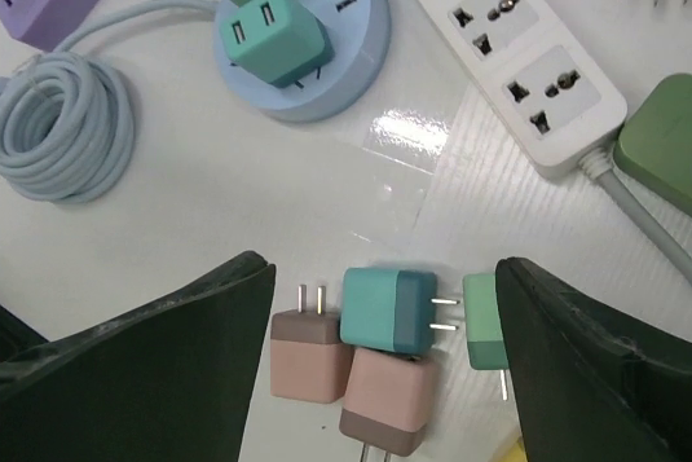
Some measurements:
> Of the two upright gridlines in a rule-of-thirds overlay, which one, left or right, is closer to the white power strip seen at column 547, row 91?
right
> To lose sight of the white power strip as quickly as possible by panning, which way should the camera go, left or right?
left
